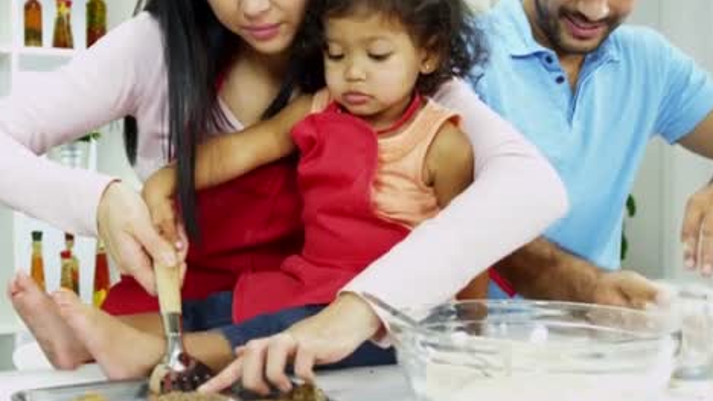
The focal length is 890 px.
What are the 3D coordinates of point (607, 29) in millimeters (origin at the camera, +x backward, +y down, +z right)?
(-1668, -317, 466)

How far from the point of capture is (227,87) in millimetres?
1347

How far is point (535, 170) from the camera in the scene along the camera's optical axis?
3.49ft

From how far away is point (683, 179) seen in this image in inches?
164

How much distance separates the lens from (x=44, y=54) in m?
2.67

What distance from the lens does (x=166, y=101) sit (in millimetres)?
1301

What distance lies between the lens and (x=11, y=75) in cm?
262

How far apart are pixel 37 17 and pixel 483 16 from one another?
160 centimetres

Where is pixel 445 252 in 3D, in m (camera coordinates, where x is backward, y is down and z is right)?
(-0.95, 0.06, 0.09)

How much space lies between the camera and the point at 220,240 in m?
1.32

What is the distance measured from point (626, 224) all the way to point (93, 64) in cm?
357

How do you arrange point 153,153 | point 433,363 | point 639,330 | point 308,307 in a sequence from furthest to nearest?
point 153,153 > point 308,307 > point 639,330 > point 433,363

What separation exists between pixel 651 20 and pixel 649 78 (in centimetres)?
265

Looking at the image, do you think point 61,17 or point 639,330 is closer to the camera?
point 639,330

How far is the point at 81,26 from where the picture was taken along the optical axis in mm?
2982

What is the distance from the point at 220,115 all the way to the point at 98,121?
0.17 meters

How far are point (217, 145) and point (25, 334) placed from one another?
1.71 m

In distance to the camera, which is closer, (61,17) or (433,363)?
(433,363)

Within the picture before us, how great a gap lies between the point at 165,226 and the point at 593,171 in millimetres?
954

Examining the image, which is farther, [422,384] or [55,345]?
[55,345]

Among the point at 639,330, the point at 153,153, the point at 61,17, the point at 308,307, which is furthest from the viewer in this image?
the point at 61,17

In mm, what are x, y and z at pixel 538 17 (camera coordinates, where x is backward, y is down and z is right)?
(-1772, -361, 360)

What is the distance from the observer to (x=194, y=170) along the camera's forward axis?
121 cm
